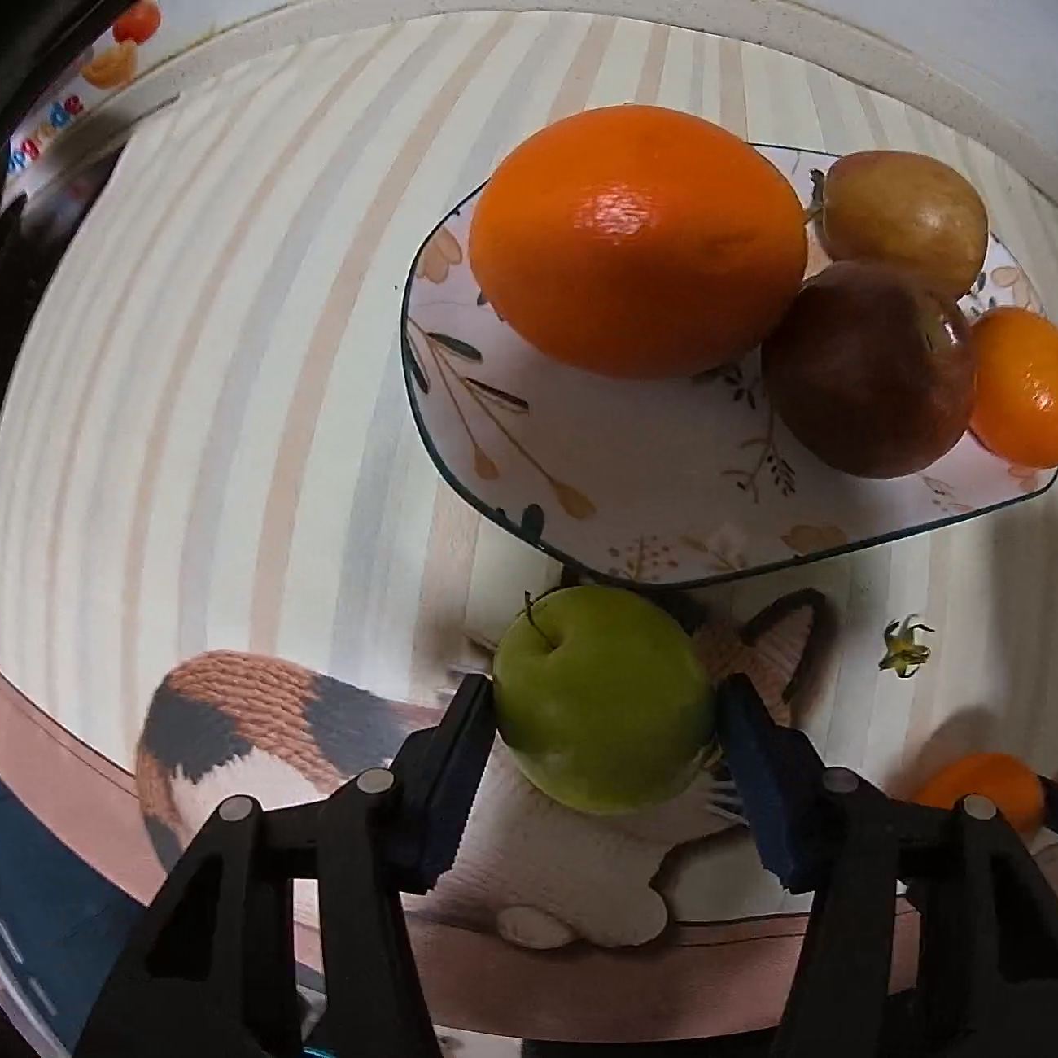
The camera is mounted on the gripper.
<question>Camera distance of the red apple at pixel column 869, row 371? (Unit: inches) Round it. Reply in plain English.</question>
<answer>From where the picture was taken, the red apple at pixel column 869, row 371 is about 4 in away.</answer>
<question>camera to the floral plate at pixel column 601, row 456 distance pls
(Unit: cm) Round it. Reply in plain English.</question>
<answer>The depth of the floral plate at pixel column 601, row 456 is 14 cm.</answer>
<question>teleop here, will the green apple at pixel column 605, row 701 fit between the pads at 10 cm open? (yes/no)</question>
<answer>Yes.</answer>
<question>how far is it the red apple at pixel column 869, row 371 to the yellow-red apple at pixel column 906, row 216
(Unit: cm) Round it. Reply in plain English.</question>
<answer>The red apple at pixel column 869, row 371 and the yellow-red apple at pixel column 906, row 216 sit about 7 cm from each other.</answer>
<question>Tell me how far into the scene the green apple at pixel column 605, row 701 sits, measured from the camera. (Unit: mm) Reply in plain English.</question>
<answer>Seen from the camera, the green apple at pixel column 605, row 701 lies at a depth of 97 mm.</answer>
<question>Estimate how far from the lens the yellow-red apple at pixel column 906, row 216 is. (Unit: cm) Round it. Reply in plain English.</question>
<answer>From the lens, the yellow-red apple at pixel column 906, row 216 is about 11 cm away.</answer>
